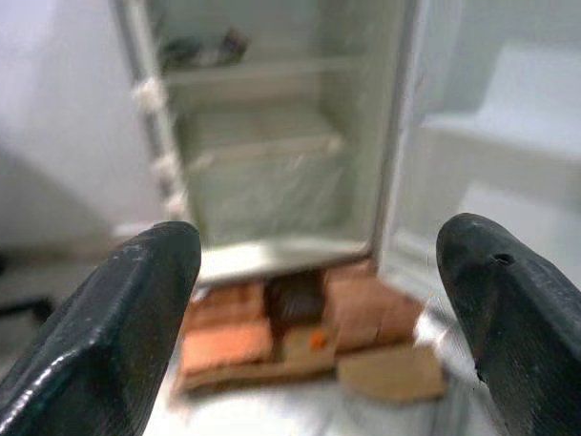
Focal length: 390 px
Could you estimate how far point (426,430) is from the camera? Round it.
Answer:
About 0.79 metres
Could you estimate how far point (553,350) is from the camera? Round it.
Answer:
About 0.06 metres
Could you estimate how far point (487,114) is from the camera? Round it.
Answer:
About 0.55 metres
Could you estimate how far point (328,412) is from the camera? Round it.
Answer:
About 0.82 metres
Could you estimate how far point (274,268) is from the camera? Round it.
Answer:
About 0.85 metres
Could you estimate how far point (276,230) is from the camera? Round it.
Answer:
About 0.90 metres
